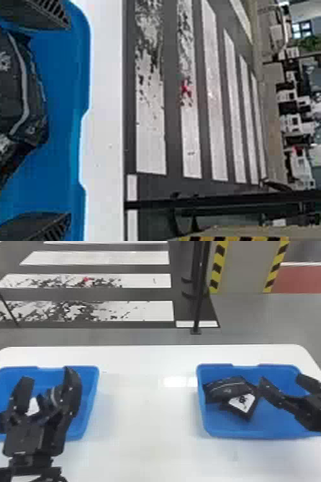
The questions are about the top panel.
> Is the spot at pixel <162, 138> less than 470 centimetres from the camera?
Yes
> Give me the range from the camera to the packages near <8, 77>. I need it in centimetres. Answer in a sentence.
Looking through the camera, the packages near <8, 77> is about 30.2 centimetres away.
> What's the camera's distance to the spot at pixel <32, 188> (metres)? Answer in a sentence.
Relative to the camera, the spot at pixel <32, 188> sits at a depth of 0.342 metres.
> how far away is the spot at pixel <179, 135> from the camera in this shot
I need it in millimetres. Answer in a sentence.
The spot at pixel <179, 135> lies at roughly 2655 millimetres from the camera.
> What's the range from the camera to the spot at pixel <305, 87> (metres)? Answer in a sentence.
The z-distance from the camera to the spot at pixel <305, 87> is 6.228 metres.
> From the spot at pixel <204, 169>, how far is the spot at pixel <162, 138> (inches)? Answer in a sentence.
The real-world distance between the spot at pixel <204, 169> and the spot at pixel <162, 138> is approximately 34.4 inches.
